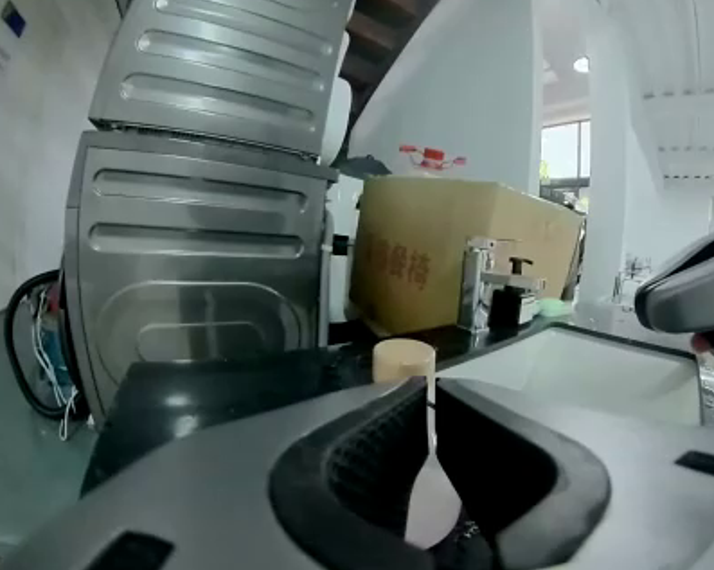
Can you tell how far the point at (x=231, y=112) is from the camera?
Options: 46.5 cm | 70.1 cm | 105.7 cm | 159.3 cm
46.5 cm
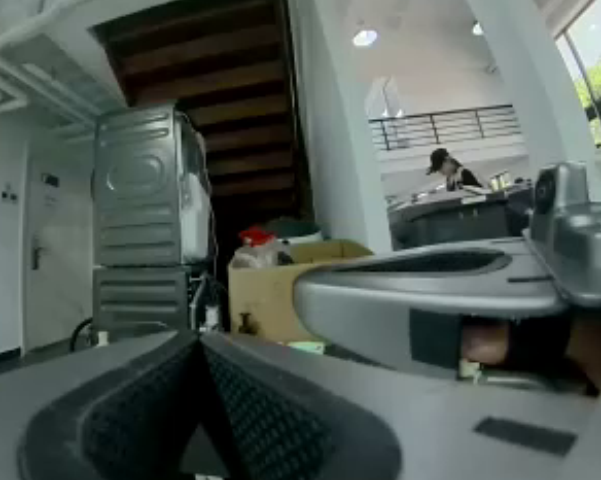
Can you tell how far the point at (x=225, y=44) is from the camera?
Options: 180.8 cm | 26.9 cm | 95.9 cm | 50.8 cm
180.8 cm
